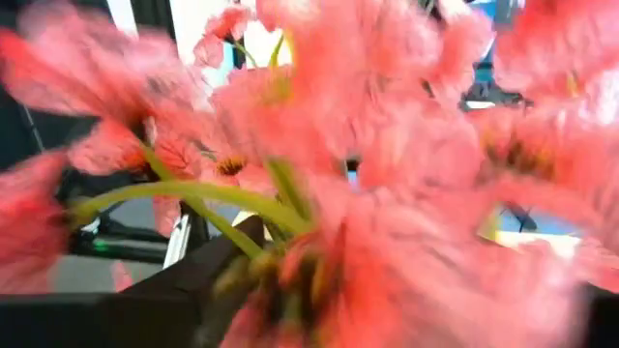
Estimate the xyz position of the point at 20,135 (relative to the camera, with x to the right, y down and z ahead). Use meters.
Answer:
(-1.543, -0.202, 1.631)

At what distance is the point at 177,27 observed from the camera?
1.291ft

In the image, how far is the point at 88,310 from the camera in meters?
0.035

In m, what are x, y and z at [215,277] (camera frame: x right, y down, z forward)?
(-0.021, 0.022, 0.065)

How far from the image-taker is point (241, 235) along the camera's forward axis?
8.4 cm

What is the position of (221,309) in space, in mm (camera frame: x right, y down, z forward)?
(-20, 29, 67)

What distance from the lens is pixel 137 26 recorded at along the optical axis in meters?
0.369

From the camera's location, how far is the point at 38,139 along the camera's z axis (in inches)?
66.99

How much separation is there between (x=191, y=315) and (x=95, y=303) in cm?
2.4

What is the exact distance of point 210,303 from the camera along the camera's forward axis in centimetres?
6.3

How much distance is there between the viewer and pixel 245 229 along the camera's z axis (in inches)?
3.51

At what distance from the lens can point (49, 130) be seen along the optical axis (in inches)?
69.10

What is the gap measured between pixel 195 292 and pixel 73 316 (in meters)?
0.024

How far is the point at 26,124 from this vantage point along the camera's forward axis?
1650mm
